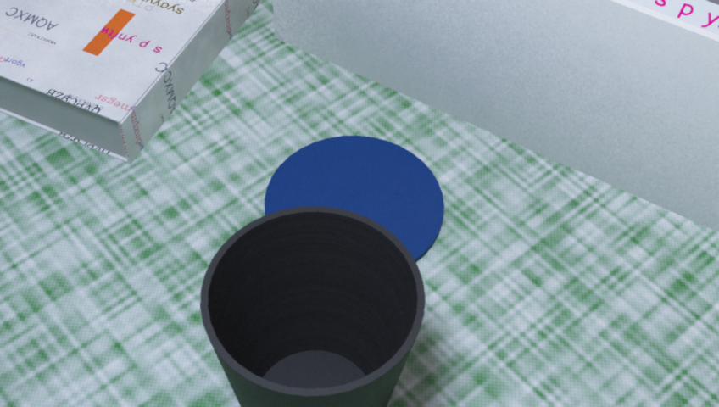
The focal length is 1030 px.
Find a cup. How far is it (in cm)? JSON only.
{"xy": [313, 309], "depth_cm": 47.5}
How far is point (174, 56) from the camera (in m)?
0.57
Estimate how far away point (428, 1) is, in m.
0.55
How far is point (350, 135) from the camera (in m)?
0.59
